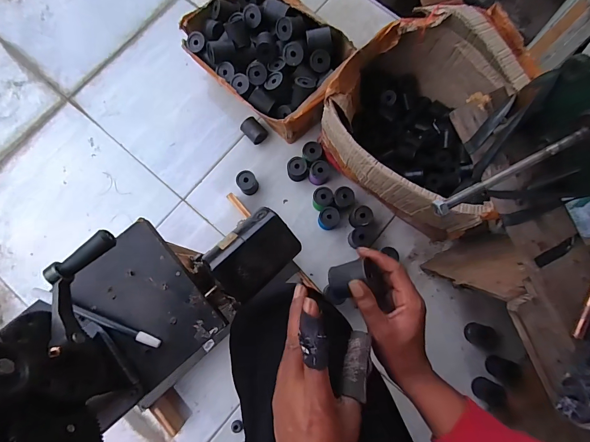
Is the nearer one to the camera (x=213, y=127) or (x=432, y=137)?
(x=432, y=137)

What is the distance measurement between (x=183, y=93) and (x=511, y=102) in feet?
2.302

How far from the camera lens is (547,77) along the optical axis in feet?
1.112

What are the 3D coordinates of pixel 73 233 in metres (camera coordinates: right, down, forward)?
(-0.506, 0.029, 0.738)

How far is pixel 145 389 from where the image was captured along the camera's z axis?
31.7cm

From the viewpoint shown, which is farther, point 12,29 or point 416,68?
point 12,29

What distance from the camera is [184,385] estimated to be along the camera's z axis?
68.5 centimetres

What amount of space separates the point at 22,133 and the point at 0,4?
0.384 metres

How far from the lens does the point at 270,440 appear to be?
341 mm

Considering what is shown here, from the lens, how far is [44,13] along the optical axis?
0.846m

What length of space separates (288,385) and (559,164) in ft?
1.201

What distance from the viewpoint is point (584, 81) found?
11.84 inches

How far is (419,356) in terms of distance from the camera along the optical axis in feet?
1.255

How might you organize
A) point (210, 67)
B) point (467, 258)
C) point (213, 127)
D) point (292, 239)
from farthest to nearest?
1. point (213, 127)
2. point (210, 67)
3. point (467, 258)
4. point (292, 239)

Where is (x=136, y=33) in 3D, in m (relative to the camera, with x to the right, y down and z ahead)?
(-0.413, -0.489, 0.840)

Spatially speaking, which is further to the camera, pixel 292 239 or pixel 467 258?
pixel 467 258

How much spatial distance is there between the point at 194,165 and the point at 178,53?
11.96 inches

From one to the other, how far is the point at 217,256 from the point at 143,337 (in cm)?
10.9

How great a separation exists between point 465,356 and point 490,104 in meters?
0.540

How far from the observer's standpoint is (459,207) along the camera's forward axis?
527 millimetres

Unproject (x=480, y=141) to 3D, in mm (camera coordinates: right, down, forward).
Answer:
(218, -94, 380)

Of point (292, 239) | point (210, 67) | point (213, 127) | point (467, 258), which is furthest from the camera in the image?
point (213, 127)

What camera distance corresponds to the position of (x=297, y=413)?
11.65 inches
